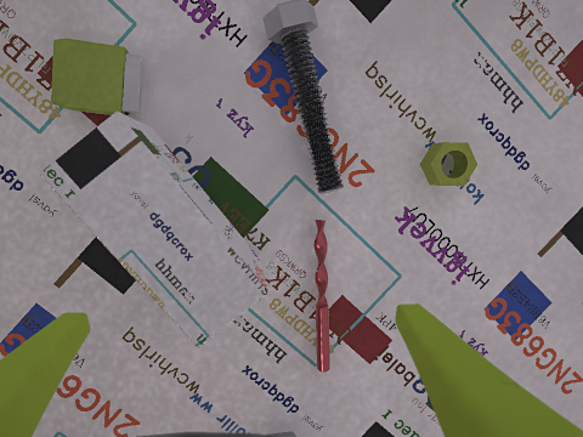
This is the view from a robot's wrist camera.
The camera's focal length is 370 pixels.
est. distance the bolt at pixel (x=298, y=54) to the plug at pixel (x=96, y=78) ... 10.9 cm
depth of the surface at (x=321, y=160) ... 21.0 cm
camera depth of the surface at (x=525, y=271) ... 26.0 cm
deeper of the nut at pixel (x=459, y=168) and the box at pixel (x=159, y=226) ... the nut
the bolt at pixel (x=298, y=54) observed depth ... 20.1 cm
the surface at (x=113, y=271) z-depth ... 21.8 cm
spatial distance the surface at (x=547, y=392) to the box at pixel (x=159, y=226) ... 29.3 cm
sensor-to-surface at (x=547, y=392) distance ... 27.6 cm
